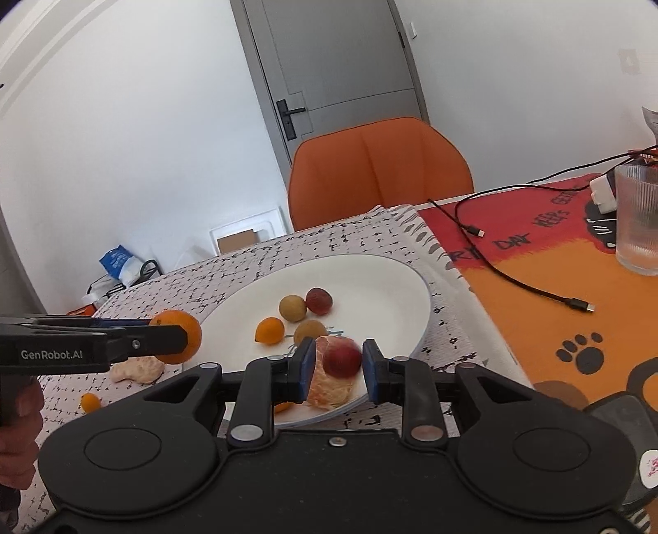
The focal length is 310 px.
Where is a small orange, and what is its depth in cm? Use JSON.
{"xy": [270, 330], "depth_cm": 26.1}
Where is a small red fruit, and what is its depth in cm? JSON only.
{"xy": [318, 301], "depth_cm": 28.1}
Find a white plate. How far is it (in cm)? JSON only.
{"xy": [380, 295], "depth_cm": 27.1}
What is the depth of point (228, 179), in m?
1.644
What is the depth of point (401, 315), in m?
0.235
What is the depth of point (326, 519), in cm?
3.5
